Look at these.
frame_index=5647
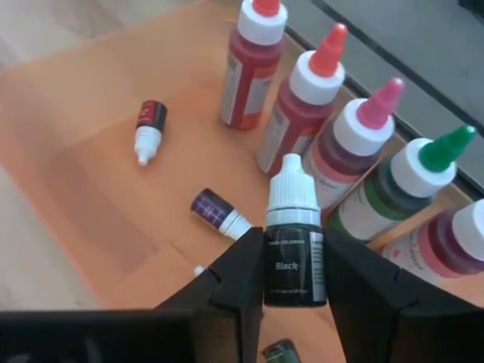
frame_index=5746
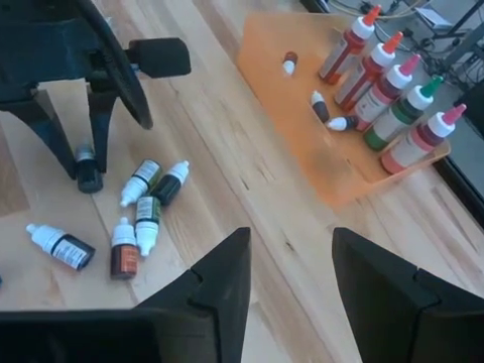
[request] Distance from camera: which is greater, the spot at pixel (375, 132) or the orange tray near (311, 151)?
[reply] spot at pixel (375, 132)
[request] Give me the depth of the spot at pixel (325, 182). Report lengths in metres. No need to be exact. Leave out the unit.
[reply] 0.35
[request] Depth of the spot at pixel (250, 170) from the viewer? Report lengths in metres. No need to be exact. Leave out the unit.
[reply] 0.35
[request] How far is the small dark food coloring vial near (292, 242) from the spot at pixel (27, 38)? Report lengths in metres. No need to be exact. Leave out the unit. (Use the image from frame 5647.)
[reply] 0.29
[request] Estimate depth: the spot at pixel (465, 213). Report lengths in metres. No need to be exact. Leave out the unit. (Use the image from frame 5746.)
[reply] 0.45
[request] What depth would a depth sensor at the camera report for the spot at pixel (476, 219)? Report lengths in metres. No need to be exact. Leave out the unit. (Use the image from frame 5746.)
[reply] 0.45
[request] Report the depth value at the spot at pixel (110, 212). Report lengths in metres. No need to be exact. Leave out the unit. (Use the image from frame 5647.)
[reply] 0.22
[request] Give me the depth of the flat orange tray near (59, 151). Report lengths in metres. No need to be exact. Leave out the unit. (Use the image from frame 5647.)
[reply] 0.23
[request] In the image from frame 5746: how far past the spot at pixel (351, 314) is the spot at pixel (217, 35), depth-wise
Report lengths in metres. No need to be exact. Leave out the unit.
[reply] 0.37
